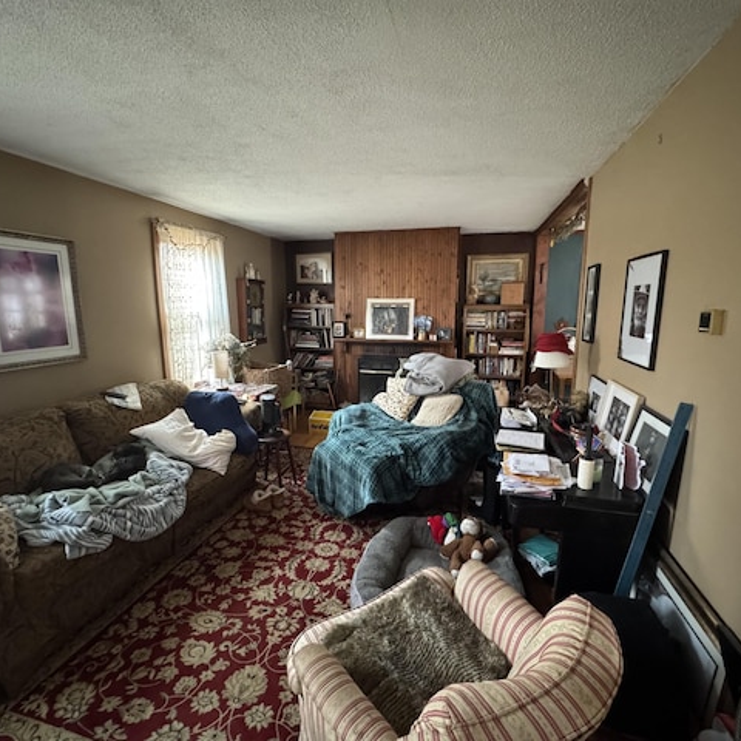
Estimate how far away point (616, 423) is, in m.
1.98
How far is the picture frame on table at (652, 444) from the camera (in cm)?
165.0
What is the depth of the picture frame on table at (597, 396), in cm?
235.4
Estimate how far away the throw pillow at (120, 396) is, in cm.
286.5
